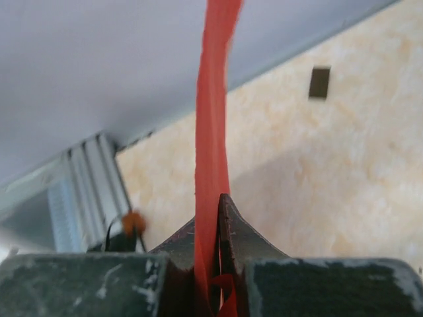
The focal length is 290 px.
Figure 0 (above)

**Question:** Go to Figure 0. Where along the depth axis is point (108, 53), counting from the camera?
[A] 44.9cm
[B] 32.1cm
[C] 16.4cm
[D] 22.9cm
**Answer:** [A] 44.9cm

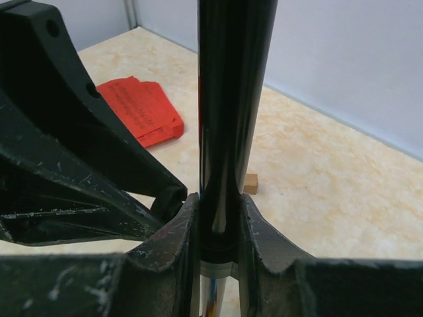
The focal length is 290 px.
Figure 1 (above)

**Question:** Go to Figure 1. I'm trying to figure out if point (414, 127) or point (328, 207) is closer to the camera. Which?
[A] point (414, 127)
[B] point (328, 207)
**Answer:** [B] point (328, 207)

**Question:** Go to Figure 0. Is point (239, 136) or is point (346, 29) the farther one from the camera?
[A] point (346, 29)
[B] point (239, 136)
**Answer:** [A] point (346, 29)

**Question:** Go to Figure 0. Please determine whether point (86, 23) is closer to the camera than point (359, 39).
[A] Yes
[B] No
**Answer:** [A] Yes

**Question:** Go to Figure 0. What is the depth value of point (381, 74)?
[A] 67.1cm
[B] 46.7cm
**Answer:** [B] 46.7cm

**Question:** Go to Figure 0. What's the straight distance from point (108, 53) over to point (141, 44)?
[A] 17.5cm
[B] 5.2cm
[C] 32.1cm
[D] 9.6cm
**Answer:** [B] 5.2cm

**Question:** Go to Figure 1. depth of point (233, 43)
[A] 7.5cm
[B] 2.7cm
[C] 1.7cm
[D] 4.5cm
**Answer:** [A] 7.5cm

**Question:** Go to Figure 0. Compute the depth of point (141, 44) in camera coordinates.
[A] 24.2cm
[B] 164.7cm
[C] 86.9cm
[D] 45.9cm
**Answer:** [D] 45.9cm

